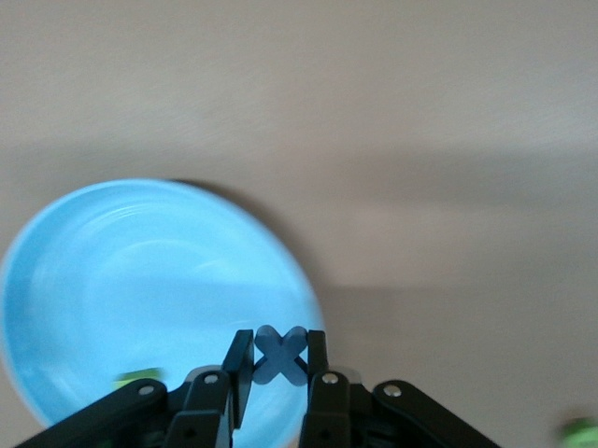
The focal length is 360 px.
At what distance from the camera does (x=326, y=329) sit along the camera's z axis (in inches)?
9.11

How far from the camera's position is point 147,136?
0.706 ft

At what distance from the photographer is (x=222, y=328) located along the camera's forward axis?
0.763ft

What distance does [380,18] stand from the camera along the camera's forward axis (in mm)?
191

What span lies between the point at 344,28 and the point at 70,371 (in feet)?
0.92

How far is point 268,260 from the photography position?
212 millimetres

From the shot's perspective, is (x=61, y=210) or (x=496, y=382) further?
(x=496, y=382)

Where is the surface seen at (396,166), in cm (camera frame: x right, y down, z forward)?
(5.4, -3.5, 20.6)

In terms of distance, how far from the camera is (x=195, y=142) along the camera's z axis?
0.21 m

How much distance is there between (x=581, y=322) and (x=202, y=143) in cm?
25.2

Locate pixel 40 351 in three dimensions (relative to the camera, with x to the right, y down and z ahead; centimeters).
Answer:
(-17.3, 8.2, 23.8)

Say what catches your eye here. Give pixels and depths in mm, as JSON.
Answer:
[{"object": "blue plate", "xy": [112, 289], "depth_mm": 233}]

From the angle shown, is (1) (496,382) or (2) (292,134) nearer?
(2) (292,134)

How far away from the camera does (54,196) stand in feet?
0.75

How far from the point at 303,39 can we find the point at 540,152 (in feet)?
0.47

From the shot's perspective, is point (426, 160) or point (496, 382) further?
point (496, 382)

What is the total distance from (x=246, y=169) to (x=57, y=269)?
13.7cm

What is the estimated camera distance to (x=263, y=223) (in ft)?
0.72
